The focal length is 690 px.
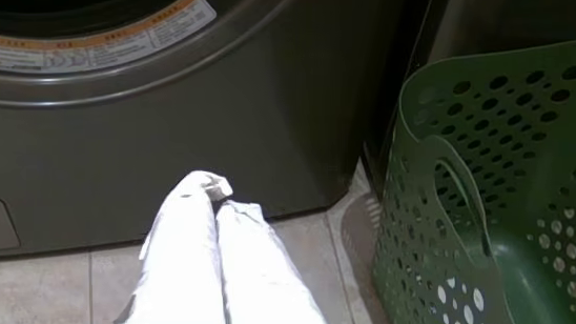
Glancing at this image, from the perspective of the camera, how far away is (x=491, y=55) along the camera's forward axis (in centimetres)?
74.4

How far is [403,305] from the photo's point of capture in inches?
30.88

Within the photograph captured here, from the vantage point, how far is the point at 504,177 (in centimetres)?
89.8

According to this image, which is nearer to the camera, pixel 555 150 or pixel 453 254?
pixel 453 254

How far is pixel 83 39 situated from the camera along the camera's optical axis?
67.6 cm

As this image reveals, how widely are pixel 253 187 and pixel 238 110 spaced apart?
5.57 inches

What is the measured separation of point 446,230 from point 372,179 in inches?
14.83

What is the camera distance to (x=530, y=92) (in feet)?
2.63

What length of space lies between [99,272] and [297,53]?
39.2 cm

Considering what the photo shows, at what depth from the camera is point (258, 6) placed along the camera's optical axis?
68.8 centimetres

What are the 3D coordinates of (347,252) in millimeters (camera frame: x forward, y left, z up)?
(946, -76, -123)

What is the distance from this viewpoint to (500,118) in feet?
2.68

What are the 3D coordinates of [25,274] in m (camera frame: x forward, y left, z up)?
(0.867, 0.349, -0.147)

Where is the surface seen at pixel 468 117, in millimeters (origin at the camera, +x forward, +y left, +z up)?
(801, -187, 44)

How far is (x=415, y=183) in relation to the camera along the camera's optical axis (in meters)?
0.68

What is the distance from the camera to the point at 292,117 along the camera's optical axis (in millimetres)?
801

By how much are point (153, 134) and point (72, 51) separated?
131mm

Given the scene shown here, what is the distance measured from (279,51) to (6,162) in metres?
0.32

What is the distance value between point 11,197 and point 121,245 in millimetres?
186
